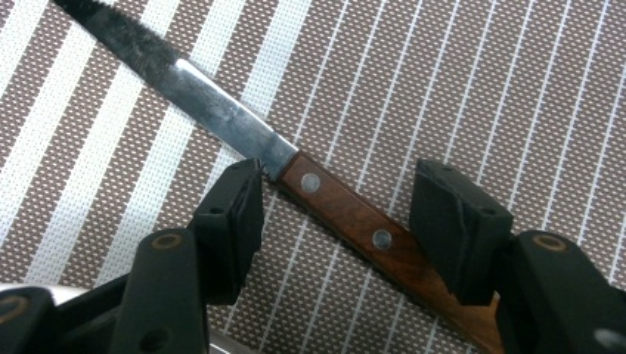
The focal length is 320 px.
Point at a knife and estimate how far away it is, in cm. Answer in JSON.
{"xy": [374, 235], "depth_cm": 10.1}
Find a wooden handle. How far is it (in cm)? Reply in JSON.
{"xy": [353, 217], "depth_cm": 10.1}
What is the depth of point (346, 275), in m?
0.104
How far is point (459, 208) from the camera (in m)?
0.071
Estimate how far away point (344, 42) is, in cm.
11.3
